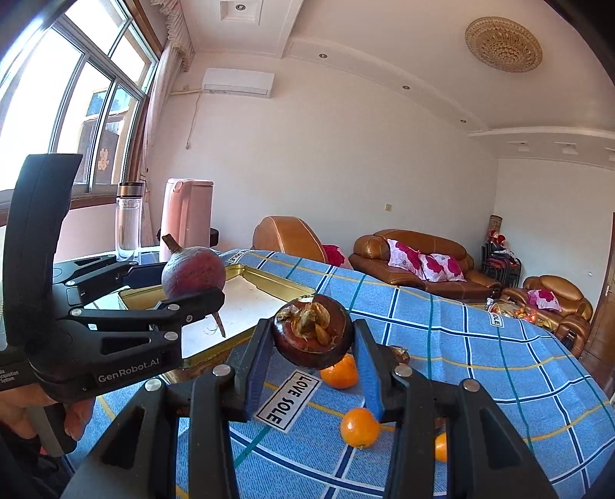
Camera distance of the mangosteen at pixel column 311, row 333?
About 10.3 centimeters.

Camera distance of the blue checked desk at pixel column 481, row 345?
About 32.2 centimeters.

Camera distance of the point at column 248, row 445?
About 15.4 centimeters.

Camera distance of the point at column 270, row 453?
About 15.0 centimeters.

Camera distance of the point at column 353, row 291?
About 46.5 centimeters.

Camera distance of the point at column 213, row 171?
About 227.8 centimeters.

